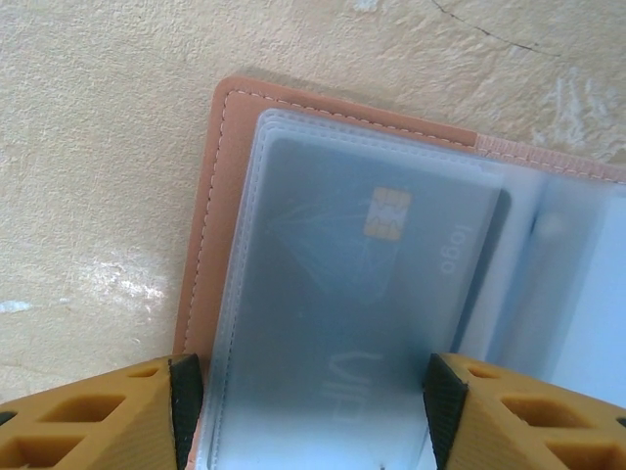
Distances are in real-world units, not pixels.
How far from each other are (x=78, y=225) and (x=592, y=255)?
0.412 ft

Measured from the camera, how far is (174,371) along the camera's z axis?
0.263 ft

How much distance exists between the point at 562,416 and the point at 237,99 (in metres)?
0.09

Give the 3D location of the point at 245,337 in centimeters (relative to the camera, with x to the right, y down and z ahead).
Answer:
(-1.6, 2.6, 9.5)

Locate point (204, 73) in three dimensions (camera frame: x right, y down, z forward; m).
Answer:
(-0.024, -0.036, 0.087)

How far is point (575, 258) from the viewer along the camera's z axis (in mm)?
91

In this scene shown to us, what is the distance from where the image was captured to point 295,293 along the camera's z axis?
92mm

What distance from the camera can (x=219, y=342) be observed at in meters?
0.10

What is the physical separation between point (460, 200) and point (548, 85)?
3.2 cm

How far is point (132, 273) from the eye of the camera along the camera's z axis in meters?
0.10

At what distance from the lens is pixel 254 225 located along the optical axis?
0.09m

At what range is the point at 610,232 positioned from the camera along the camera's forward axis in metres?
0.09

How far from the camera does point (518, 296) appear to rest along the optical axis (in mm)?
94

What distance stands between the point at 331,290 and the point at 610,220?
0.220ft
